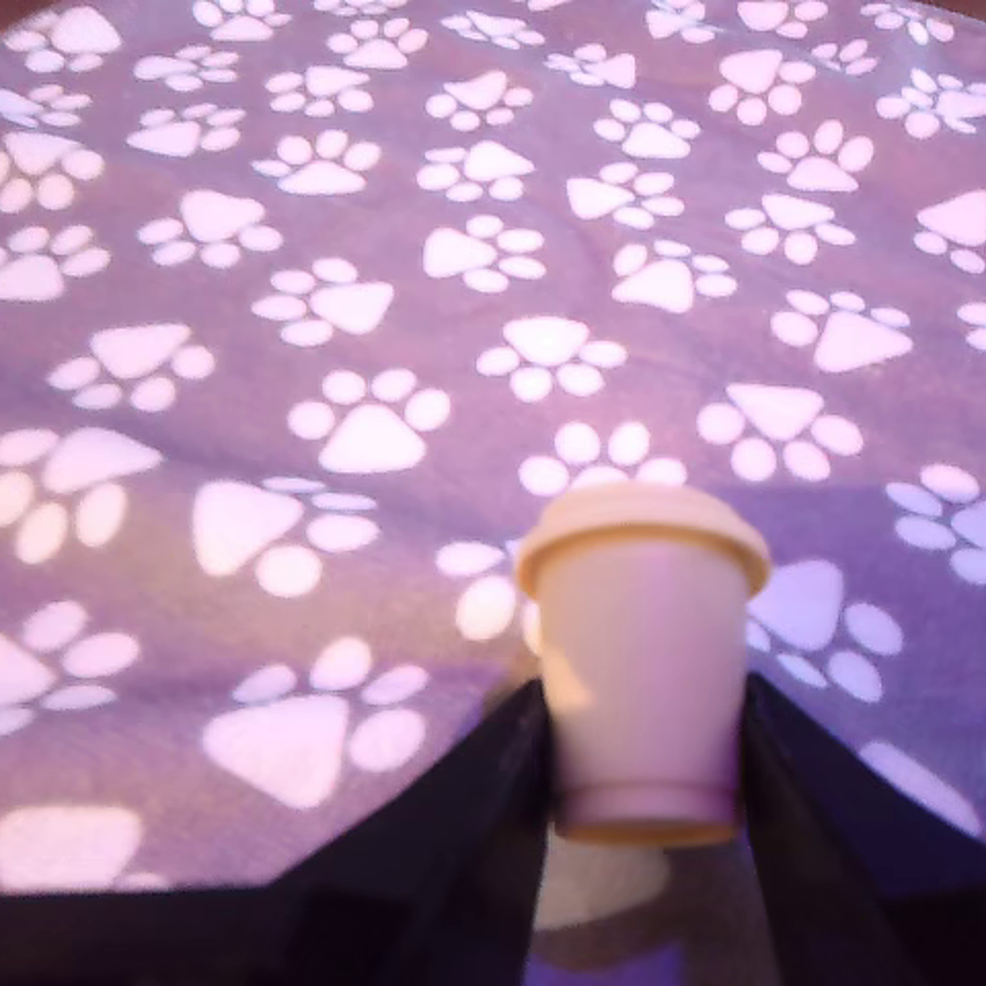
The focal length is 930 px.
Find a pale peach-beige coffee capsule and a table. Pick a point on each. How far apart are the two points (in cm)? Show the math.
Pale peach-beige coffee capsule: at (639, 660), depth: about 11.3 cm
Table: at (354, 309), depth: about 22.4 cm
Gap in the image plane: about 9.0 cm
Depth gap = 22.4 - 11.3 = 11.1 cm
Distance = sqrt(gap in the image plane^2 + depth gap^2) = sqrt(9.0^2 + 11.1^2) = 14.3 cm
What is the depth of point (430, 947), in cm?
7.9
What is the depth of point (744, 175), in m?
0.272
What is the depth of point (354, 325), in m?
0.220
